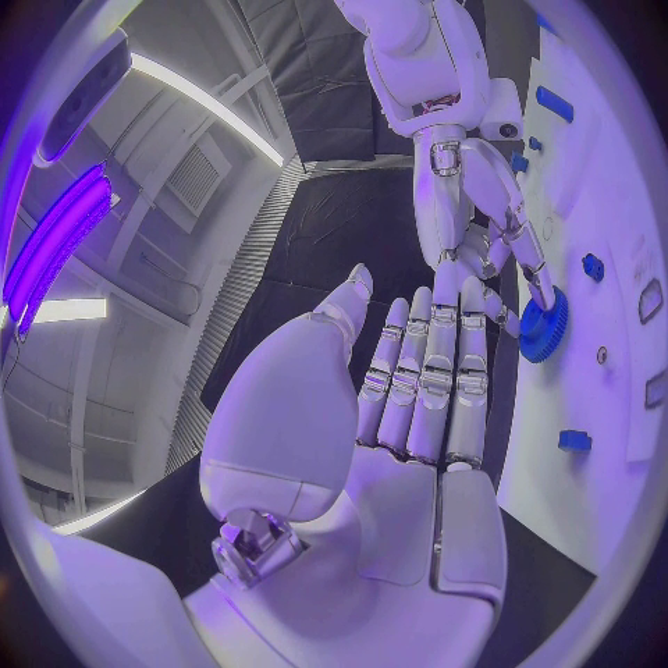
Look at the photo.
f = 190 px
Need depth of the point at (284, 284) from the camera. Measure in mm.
approx. 1079 mm

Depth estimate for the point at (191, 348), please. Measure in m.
approx. 1.329 m

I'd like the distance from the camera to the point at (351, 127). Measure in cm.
approx. 93.5 cm

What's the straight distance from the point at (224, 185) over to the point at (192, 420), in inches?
approx. 74.6 in

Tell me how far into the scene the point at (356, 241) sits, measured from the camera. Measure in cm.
approx. 94.2 cm

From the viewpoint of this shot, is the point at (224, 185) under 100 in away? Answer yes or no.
yes

